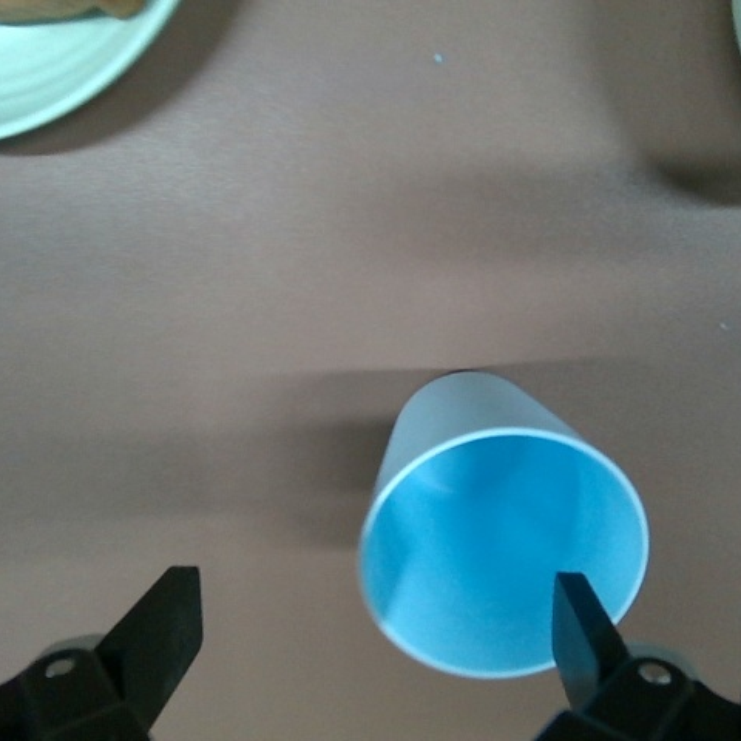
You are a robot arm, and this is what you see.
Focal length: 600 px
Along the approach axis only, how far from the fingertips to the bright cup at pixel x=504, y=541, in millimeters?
53 millimetres
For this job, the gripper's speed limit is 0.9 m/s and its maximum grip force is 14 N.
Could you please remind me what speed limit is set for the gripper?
The gripper's speed limit is set to 0.9 m/s.
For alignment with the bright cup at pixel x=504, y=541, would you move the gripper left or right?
right
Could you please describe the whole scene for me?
A blue cup stands on a plain brownish-grey surface, with two black gripper fingers reaching in from the bottom corners. Part of a pale green dish holding something tan shows at the top left, and a sliver of another pale object is at the right edge. Soft shadows fall across the surface.
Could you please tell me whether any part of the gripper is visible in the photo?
Yes, it is.
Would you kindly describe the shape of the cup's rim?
The cup's rim is round.
